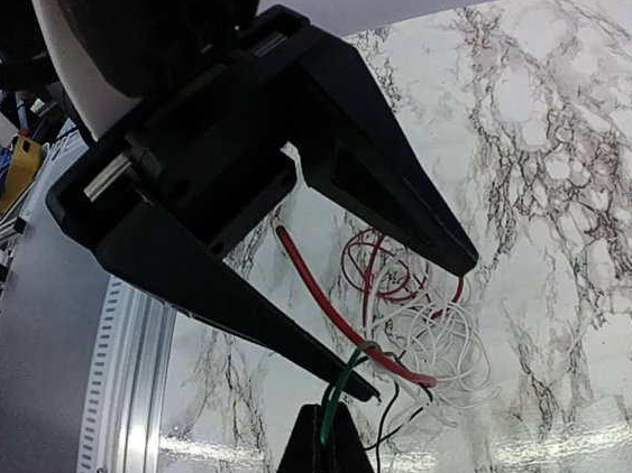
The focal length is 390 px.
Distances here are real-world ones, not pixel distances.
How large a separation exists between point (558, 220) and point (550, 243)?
0.86 inches

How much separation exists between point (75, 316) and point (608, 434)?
0.56 metres

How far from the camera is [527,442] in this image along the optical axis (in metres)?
0.20

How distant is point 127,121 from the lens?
3.82 inches

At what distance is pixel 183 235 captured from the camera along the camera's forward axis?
8.9 centimetres

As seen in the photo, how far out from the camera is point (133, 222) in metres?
0.09

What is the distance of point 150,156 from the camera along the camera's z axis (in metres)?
0.09

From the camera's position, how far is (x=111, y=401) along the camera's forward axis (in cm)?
34.1

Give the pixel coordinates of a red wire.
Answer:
[330,312]

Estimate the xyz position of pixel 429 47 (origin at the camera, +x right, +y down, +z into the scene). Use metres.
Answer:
(0.135, -0.225, 0.411)

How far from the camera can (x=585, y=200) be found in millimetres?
253

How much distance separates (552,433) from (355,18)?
561mm

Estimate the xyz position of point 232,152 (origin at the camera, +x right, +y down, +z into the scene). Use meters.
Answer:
(-0.025, -0.025, 0.111)

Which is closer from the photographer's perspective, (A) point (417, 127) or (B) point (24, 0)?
(B) point (24, 0)

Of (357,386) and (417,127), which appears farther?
(417,127)

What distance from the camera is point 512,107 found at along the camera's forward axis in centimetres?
32.2

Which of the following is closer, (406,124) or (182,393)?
(182,393)

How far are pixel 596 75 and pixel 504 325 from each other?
0.916ft
